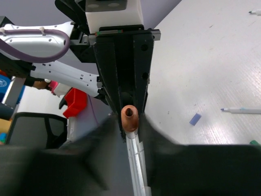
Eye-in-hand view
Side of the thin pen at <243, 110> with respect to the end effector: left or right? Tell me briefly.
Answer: Should be right.
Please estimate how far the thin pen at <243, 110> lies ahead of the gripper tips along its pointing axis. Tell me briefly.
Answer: Close to 4 in.
